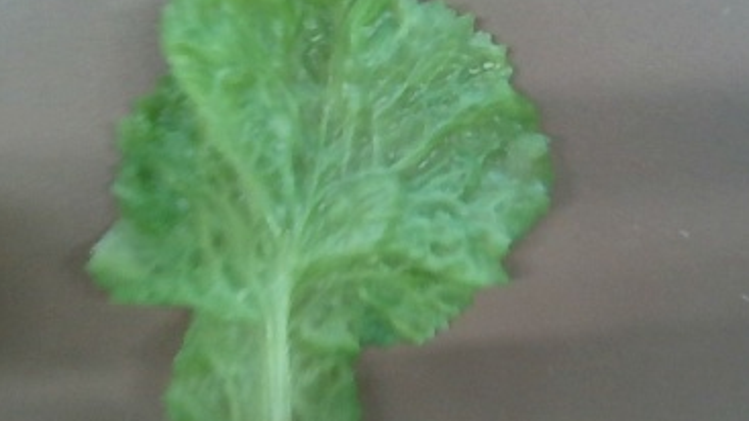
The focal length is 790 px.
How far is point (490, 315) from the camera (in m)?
0.237
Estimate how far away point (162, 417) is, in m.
0.240
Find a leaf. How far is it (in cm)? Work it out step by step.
Position in the image: (315, 332)
Opposite edges: (120, 162), (425, 339)
Size in pixels = √((425 − 120)² + (339 − 162)²) = 353 px
Real size ≈ 10.0 cm
Distance from the camera = focal length × real size ÷ size in pixels = 790 × 10.0 ÷ 353 = 22.4 cm
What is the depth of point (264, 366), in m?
0.211
